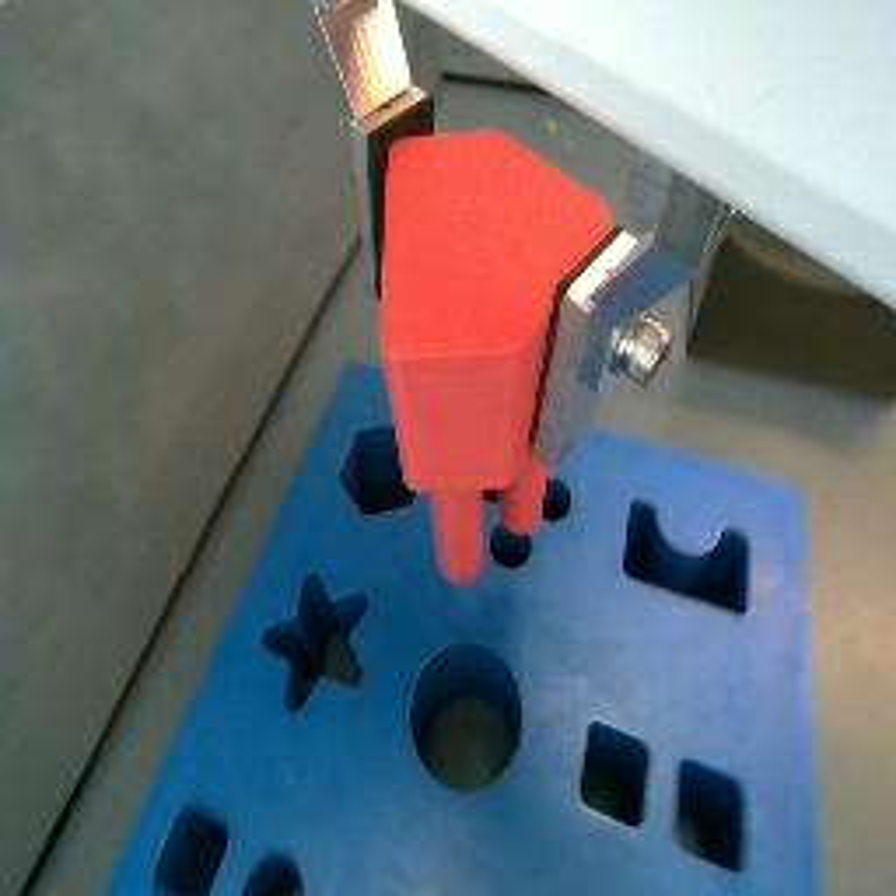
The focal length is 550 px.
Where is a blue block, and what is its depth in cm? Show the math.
Position in the image: (645, 663)
Edges: (225, 631), (806, 631)
Size in pixels = 806 - 225 = 581 px
Physical size ~ 23.6 cm
Distance = focal length * physical size / size in pixels = 550 * 23.6 / 581 = 22.3 cm
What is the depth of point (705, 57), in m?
0.067
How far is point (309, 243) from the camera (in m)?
0.403
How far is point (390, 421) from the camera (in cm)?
28.0
